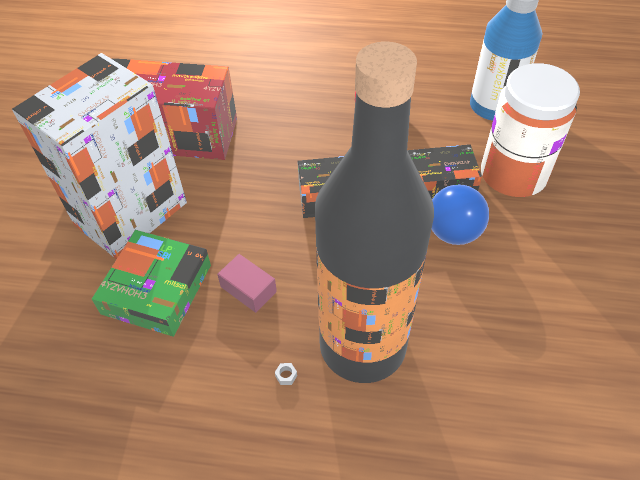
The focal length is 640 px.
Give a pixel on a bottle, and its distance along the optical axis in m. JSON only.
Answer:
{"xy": [373, 226], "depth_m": 0.374}

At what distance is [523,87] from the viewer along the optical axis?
1.868ft

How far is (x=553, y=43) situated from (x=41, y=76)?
633mm

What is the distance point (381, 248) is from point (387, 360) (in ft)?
0.51

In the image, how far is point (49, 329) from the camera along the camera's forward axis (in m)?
0.57

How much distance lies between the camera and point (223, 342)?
0.56 meters

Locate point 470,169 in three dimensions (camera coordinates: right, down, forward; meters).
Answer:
(0.147, -0.069, 0.622)

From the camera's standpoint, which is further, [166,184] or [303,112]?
[303,112]

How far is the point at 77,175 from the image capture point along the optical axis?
51.6 centimetres

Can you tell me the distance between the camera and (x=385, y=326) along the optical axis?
45.8 centimetres

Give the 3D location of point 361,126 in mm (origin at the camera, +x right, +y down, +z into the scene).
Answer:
(22, -60, 337)

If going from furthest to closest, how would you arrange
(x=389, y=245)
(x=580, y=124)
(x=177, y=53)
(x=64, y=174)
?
(x=177, y=53) → (x=580, y=124) → (x=64, y=174) → (x=389, y=245)

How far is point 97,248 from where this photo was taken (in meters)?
0.62

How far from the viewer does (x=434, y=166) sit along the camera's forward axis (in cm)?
62.6

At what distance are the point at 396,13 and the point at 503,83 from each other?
9.11 inches

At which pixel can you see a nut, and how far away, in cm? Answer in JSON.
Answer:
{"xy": [284, 368], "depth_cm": 53.9}

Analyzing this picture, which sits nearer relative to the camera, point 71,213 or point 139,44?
point 71,213

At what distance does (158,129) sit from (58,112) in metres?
0.09

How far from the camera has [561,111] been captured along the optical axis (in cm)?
55.7
